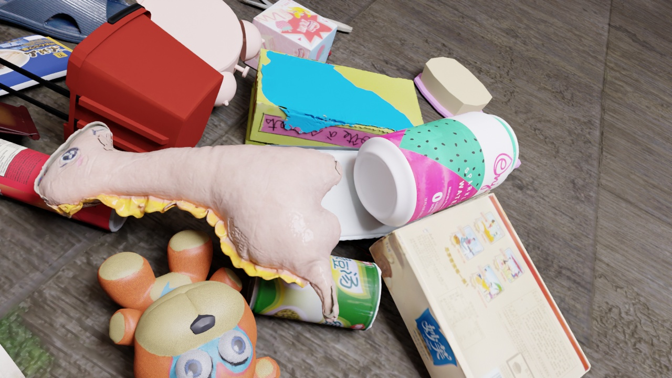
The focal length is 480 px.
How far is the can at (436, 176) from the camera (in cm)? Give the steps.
Opposite edges: (357, 194), (513, 130)
True size ~ 17.3 cm
Apparent size = sqrt((513 - 357)**2 + (194 - 130)**2) = 169 px
Distance = focal length * true size / apparent size = 480 * 17.3 / 169 = 49.1 cm
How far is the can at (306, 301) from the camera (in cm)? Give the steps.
Opposite edges: (254, 279), (380, 299)
True size ~ 12.3 cm
Apparent size = sqrt((380 - 254)**2 + (299 - 279)**2) = 128 px
Distance = focal length * true size / apparent size = 480 * 12.3 / 128 = 46.1 cm
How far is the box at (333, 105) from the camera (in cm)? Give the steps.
Opposite edges: (250, 96), (422, 120)
True size ~ 23.1 cm
Apparent size = sqrt((422 - 250)**2 + (120 - 96)**2) = 174 px
Distance = focal length * true size / apparent size = 480 * 23.1 / 174 = 63.7 cm
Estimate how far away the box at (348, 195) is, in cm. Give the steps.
Opposite edges: (324, 147), (370, 239)
True size ~ 11.3 cm
Apparent size = sqrt((370 - 324)**2 + (239 - 147)**2) = 103 px
Distance = focal length * true size / apparent size = 480 * 11.3 / 103 = 52.7 cm
